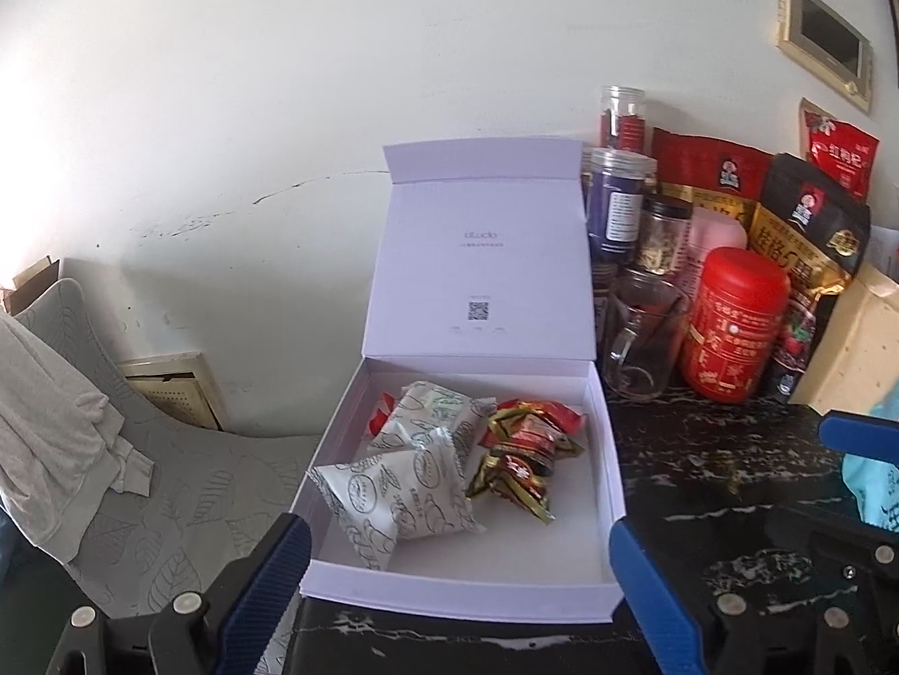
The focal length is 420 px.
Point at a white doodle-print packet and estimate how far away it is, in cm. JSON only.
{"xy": [386, 499], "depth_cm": 26.6}
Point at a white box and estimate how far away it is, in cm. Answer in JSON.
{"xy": [483, 222], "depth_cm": 41.3}
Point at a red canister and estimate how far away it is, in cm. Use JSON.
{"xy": [738, 307], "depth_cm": 32.6}
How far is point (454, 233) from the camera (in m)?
0.41
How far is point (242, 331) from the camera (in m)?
0.69
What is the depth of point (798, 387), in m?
0.35
